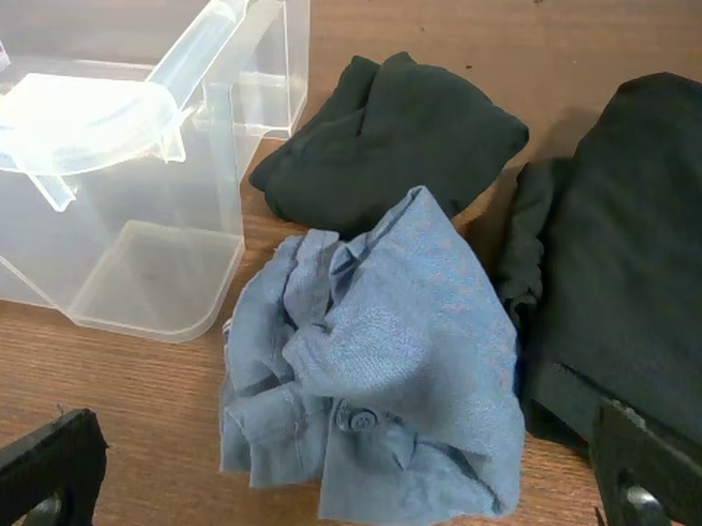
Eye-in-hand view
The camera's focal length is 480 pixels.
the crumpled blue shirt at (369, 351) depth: 6.4 in.
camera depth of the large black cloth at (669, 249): 9.0 in.
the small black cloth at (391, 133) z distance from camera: 10.6 in.
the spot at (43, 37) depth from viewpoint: 15.7 in.
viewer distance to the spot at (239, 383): 7.3 in.
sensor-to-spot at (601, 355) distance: 7.8 in.
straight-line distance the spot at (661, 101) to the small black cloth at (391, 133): 6.0 in.
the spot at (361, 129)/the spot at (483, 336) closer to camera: The spot at (483, 336).
